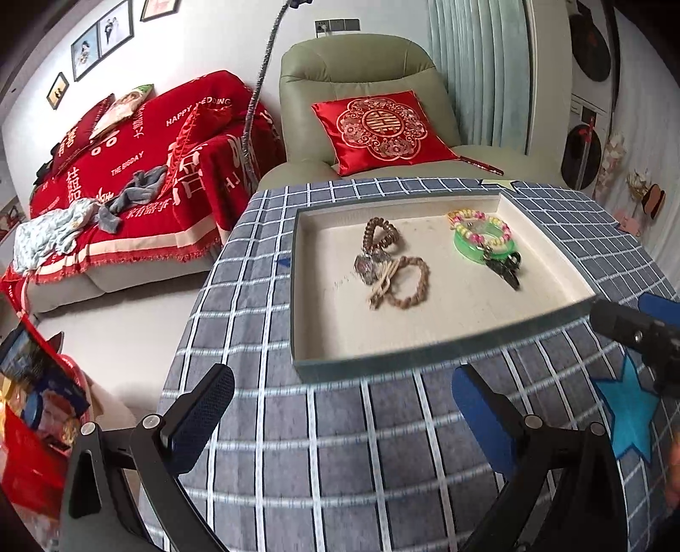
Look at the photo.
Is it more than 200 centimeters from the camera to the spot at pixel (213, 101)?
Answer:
no
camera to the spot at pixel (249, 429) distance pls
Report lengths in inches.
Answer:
approximately 6.4 inches
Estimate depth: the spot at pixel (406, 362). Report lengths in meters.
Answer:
approximately 0.173 meters
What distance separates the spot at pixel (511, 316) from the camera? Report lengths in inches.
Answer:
approximately 7.9 inches
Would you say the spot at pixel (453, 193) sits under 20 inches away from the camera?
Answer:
yes
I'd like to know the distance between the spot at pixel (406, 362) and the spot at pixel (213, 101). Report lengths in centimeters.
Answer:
approximately 149.0 centimeters
